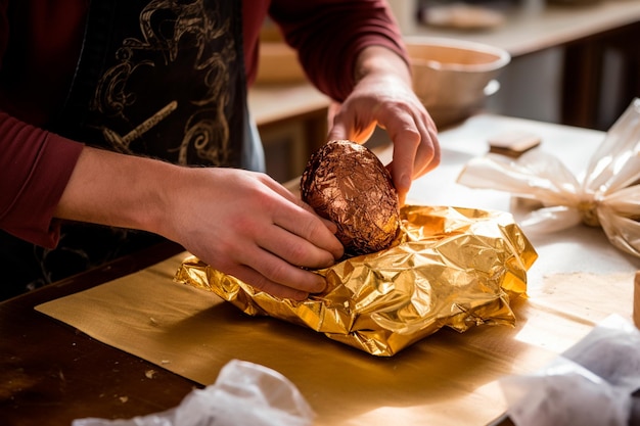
Q: Am I right that the copper foil wrapped egg at <353, 195> is wider than 55 millimetres?
A) Yes
B) No
A: A
Q: Depth estimate for the crinkled gold foil at <403, 282>, please.
A) 1124 millimetres
B) 1877 millimetres
C) 673 millimetres
D) 3135 millimetres
A: A
Q: Given the bowl rim and the copper foil wrapped egg at <353, 195>, return the one farther from the camera.
A) the copper foil wrapped egg
B) the bowl rim
A: B
